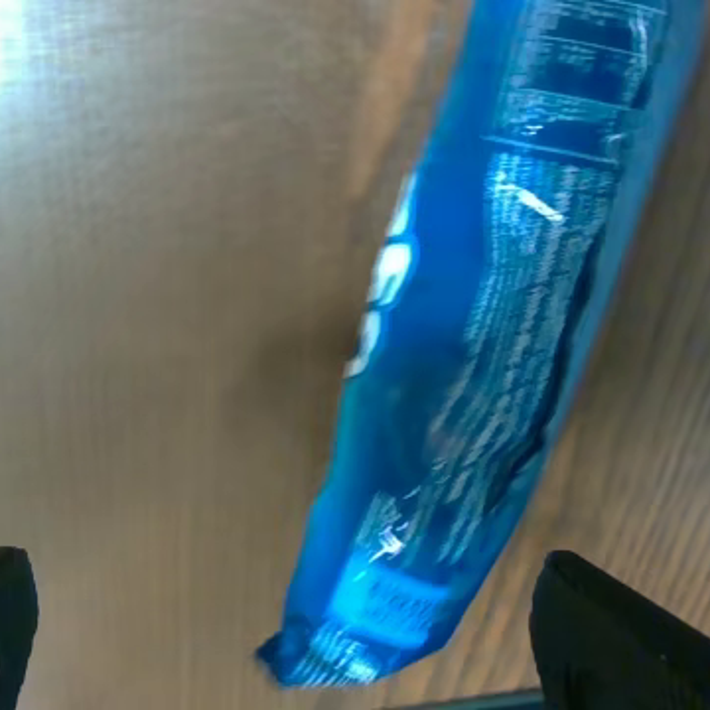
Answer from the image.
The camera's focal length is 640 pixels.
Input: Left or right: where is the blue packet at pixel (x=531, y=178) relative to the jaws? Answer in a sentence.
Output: For alignment with the blue packet at pixel (x=531, y=178), the direction of travel is right.
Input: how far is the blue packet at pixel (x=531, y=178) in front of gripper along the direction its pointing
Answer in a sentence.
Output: In the pointing direction, the distance still to close between the jaws and the blue packet at pixel (x=531, y=178) is 0.045 m.
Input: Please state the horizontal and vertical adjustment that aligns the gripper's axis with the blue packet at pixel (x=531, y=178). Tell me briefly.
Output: Move the gripper 0.046 m right and 0.051 m up.
